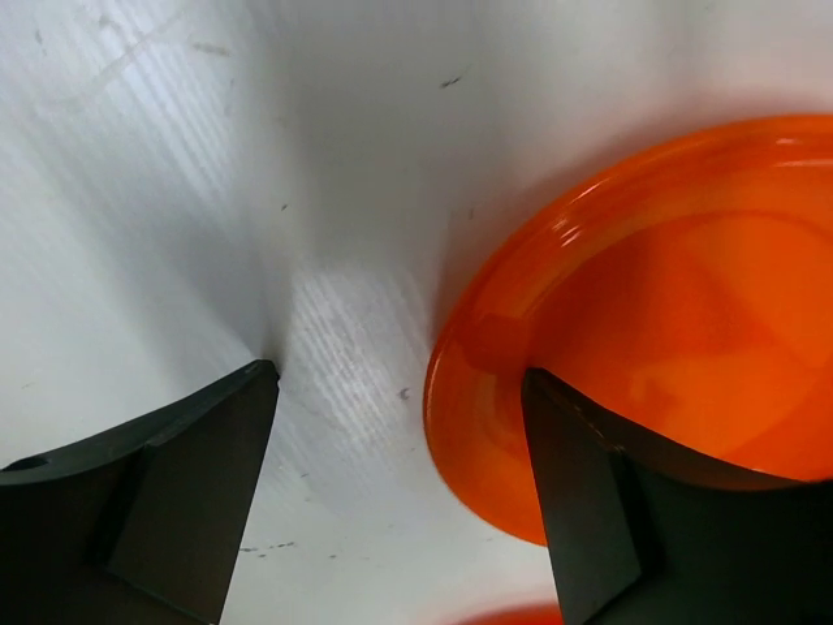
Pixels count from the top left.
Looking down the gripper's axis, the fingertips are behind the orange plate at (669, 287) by 0.009m.
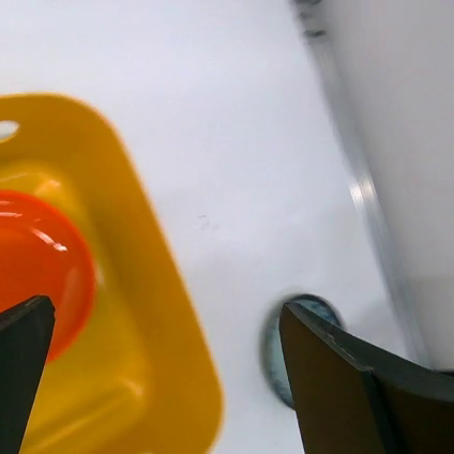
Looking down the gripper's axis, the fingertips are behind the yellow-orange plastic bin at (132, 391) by 0.087m.
